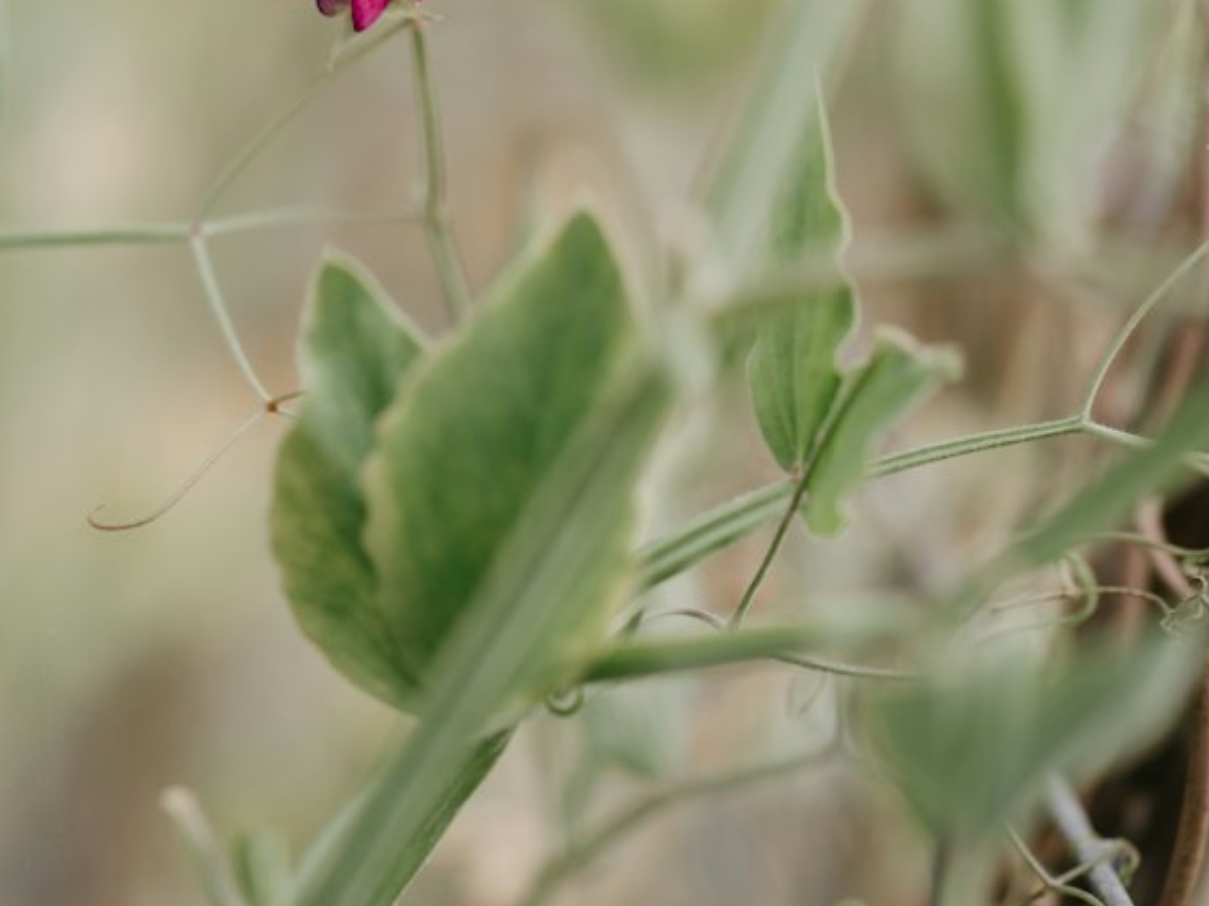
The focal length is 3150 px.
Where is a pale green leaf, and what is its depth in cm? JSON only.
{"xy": [500, 453], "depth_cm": 24.5}
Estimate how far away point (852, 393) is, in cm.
25.8
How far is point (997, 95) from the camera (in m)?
0.337
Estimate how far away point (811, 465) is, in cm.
26.3
